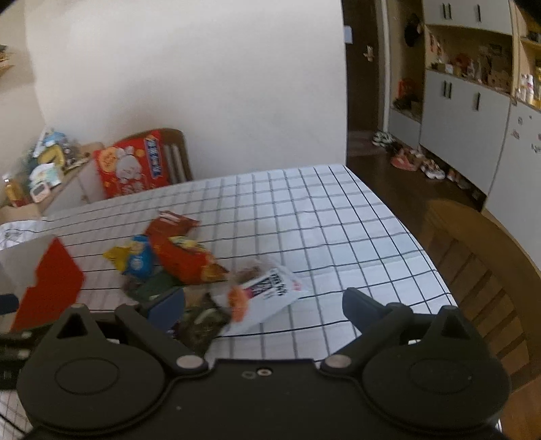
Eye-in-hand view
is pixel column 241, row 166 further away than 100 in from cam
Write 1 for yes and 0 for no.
0

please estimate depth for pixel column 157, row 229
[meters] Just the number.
0.409

